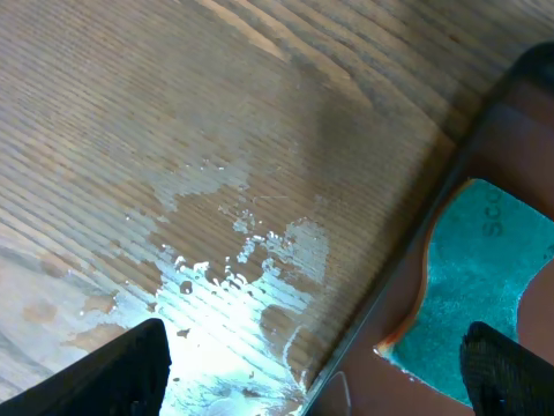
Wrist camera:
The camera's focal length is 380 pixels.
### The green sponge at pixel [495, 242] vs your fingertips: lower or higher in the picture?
Higher.

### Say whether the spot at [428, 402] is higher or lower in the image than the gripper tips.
Lower.

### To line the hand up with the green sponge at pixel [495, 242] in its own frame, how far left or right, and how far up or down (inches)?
Right: 3.9 inches, down: 1.4 inches.

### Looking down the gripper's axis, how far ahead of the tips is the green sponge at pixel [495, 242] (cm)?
10.6 centimeters.

